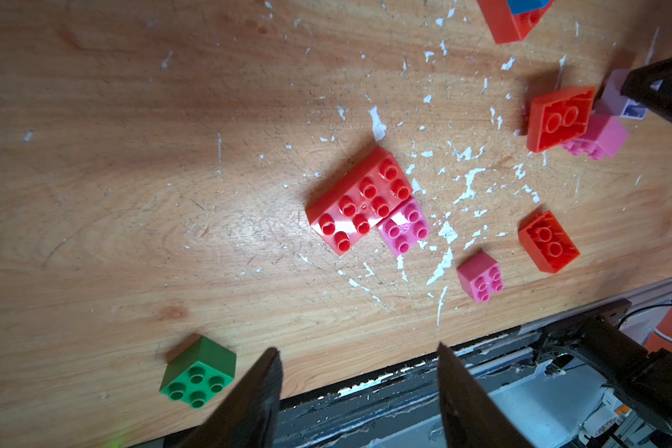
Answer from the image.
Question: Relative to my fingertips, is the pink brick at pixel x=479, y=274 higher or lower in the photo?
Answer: higher

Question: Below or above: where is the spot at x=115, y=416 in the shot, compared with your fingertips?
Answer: below

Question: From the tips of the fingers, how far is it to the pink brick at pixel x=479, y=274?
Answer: 17.0 centimeters

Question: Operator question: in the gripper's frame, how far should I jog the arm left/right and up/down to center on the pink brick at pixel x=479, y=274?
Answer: right: 11.1 centimeters, down: 5.6 centimeters

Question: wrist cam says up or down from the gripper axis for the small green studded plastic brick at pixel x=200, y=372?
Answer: down

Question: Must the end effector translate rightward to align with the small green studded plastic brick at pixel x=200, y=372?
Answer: no

